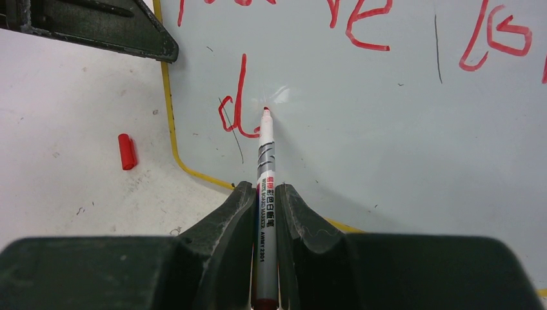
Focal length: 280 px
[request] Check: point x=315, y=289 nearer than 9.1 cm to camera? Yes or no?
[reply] yes
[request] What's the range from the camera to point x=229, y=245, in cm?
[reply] 6.7 cm, roughly.
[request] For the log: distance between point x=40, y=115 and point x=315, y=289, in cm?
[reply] About 43.0 cm.
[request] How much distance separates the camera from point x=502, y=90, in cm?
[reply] The camera is 13.8 cm from point x=502, y=90.
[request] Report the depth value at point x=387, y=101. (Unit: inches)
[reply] Maybe 6.4 in.
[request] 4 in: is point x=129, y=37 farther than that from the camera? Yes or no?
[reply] yes
